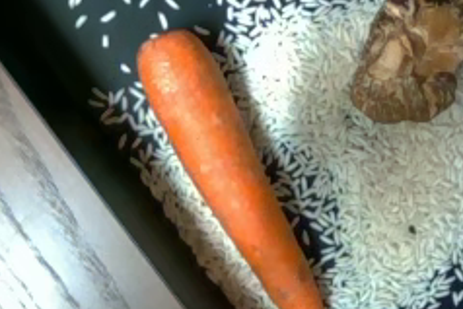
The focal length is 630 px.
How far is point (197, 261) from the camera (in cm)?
25.7
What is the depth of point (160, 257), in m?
0.25
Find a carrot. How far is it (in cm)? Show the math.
Location: (183, 80)
Endpoints: (209, 205), (266, 176)
Span in pixels = √((266 − 209)² + (205 − 176)²) = 64 px
Actual span ≈ 2.4 cm
Depth = focal length × actual span / span in pixels = 630 × 2.4 / 64 = 23.6 cm
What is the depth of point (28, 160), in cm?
25.1
